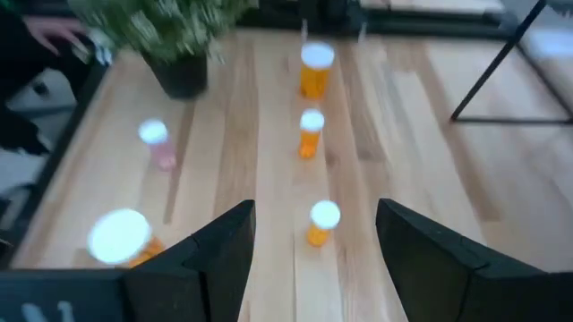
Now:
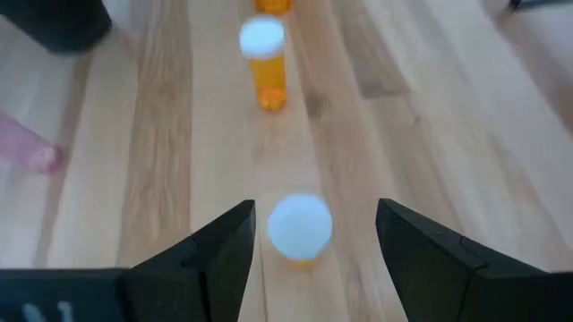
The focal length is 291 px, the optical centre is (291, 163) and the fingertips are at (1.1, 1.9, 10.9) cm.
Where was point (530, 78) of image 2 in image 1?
[454, 165]
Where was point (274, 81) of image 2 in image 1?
[312, 143]
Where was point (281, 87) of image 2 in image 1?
[314, 145]
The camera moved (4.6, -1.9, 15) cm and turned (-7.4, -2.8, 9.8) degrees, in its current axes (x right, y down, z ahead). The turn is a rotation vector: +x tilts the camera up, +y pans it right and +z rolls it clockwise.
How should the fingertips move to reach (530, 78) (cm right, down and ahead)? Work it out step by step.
Match in image 1: (454, 165)
Lens distortion: small
With the camera's turn undone = (454, 165) rotated by (7.4, 2.8, -9.8) degrees = (470, 97)
Shift in x = 470 − 530 = -60 px
Pixels from centre = 470 − 291 = 179 px
Depth = (focal length × move right − pixels from centre × move ahead) / shift = (291 × 4.6 − 179 × 15) / (-60) = (1338.6 − 2685) / (-60) = -1346.4 / (-60) = 22.4 cm
Right of the camera ≈ 18.7 cm
Down from the camera ≈ -6.6 cm
From the fingertips = (right, down, depth) − fingertips = (18.7, -6.6, 22.4) − (1.1, 1.9, 10.9) = (17.6, -8.5, 11.5) cm
Between the fingers? no
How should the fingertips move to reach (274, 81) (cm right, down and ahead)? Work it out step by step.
Match in image 1: (312, 143)
Lens distortion: small
With the camera's turn undone = (312, 143) rotated by (7.4, 2.8, -9.8) degrees = (320, 100)
Shift in x = 320 − 274 = 46 px
Pixels from centre = 320 − 291 = 29 px
Depth = (focal length × move right − pixels from centre × move ahead) / shift = (291 × 4.6 − 29 × 15) / 46 = (1338.6 − 435) / 46 = 903.6 / 46 = 19.6 cm
Right of the camera = (x − centre x) × depth / focal length = (274 − 291) × 19.6 / 291 = -1.1 cm
Down from the camera = (y − centre y) × depth / focal length = (81 − 163) × 19.6 / 291 = -5.5 cm
From the fingertips = (right, down, depth) − fingertips = (-1.1, -5.5, 19.6) − (1.1, 1.9, 10.9) = (-2.2, -7.4, 8.7) cm
Between the fingers? no
